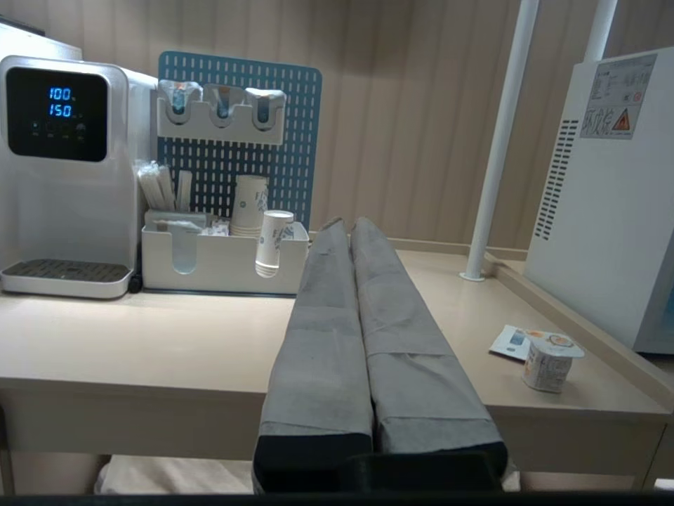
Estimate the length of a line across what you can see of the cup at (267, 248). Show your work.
Real size ≈ 11.6 cm
Edge pixels: (259, 274), (280, 210)
Size in pixels = sqrt((280 - 259)^2 + (274 - 210)^2) = 67 px
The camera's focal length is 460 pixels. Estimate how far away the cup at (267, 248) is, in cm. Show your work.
Distance from the camera = focal length * real size / size in pixels = 460 * 11.6 / 67 = 79.6 cm
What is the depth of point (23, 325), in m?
0.619
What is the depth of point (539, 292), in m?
0.903
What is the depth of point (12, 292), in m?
0.713
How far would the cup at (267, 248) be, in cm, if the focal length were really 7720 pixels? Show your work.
Distance from the camera = focal length * real size / size in pixels = 7720 * 11.6 / 67 = 1336.6 cm
